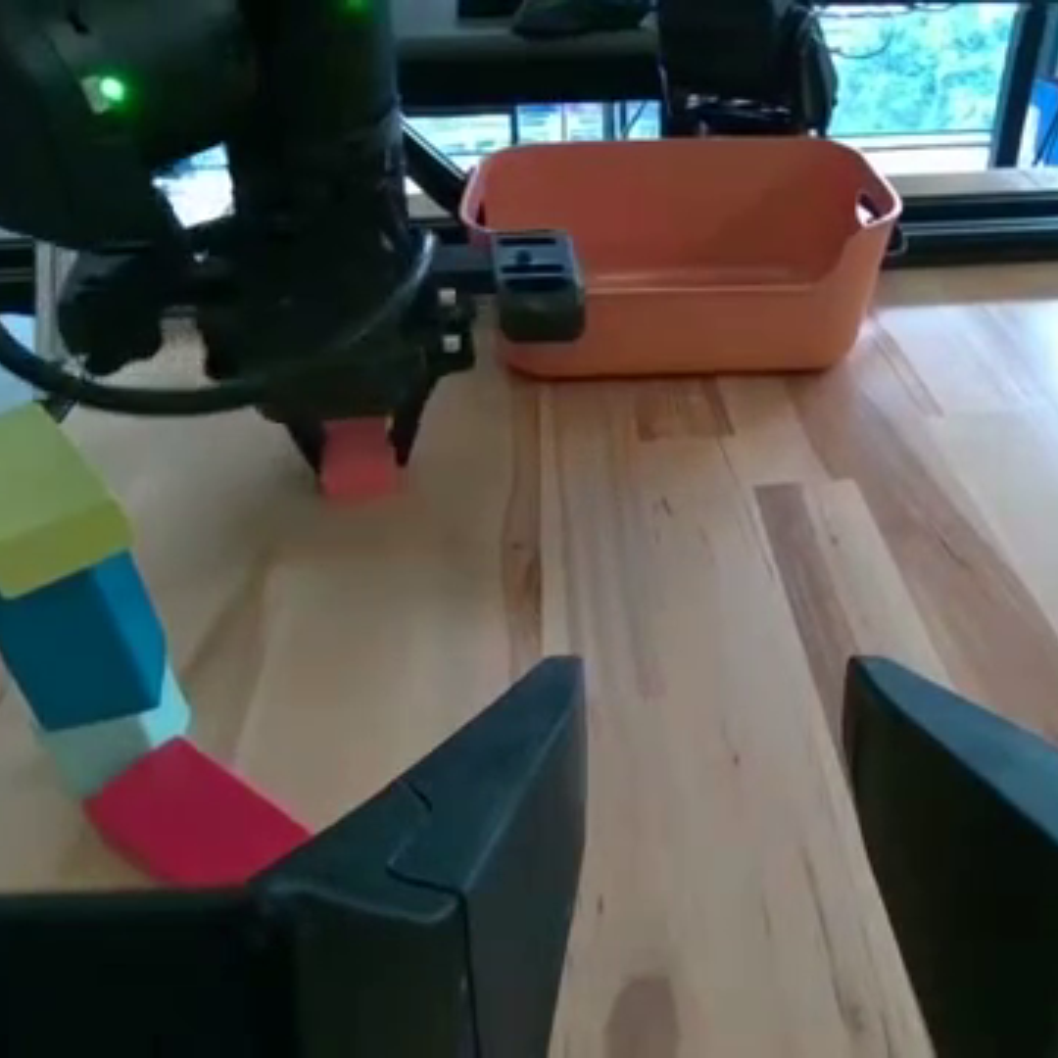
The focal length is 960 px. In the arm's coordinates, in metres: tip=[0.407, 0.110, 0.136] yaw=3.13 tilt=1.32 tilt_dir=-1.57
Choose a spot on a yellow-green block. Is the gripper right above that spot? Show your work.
Yellow-green block: pixel (30, 504)
Where the gripper would land: below the image
Gap right in the image ≈ -0.149 m
Gap up in the image ≈ 0.098 m
Image right, in the arm's axes = (cos(yaw), sin(yaw)) = (cos(3.13), sin(3.13)) = (-1.000, 0.012)
Image up, in the arm's axes = (-sin(yaw), cos(yaw)) = (-0.012, -1.000)
Move = gap right · image right + gap up · image up = -0.149 · (-1.000, 0.012) + 0.098 · (-0.012, -1.000) = (0.148, -0.100) m
New position = tip + move = (0.407, 0.110) + (0.148, -0.100) = (0.555, 0.010) m
Distance to move = √(0.148² + (-0.100)²) = 0.179 m
Lined up (within 0.02 m)? 0.179 ≥ 0.02, so no
